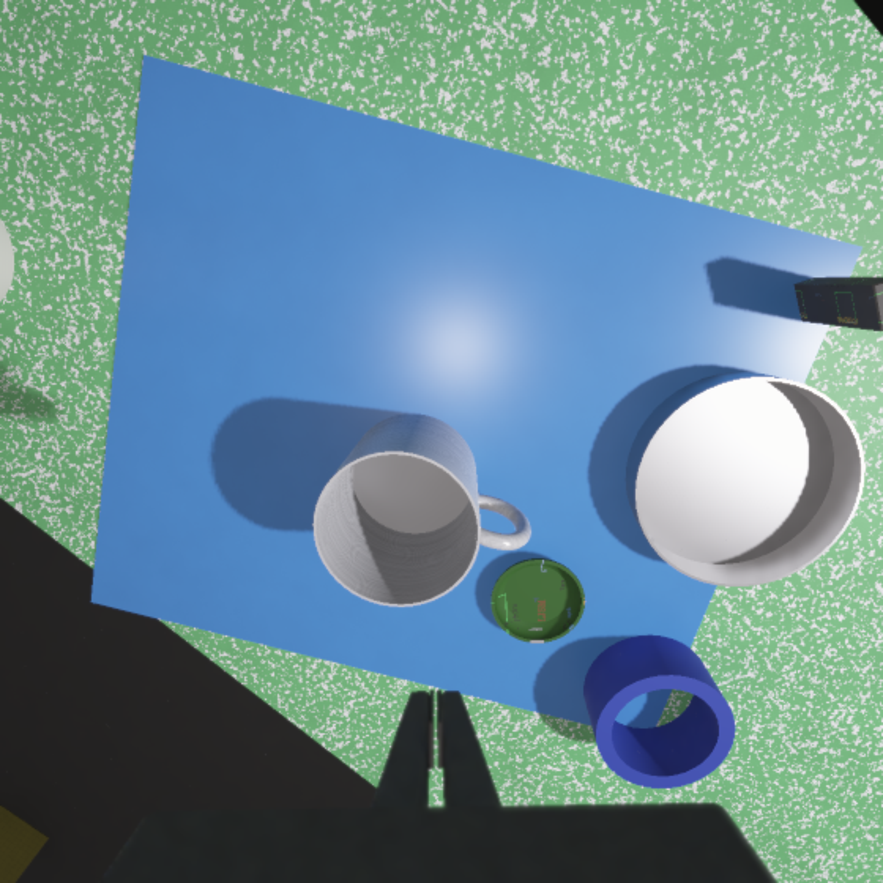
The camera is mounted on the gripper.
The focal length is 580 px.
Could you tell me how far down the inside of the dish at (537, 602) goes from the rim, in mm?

11 millimetres.

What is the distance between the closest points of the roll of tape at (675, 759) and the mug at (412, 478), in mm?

140 millimetres.

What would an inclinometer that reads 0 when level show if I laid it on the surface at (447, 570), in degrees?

89 deg.

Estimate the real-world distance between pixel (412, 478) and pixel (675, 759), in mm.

292 millimetres.

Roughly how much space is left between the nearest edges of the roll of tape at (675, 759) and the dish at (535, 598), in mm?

39 millimetres.

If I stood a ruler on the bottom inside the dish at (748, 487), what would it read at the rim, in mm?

28 millimetres.

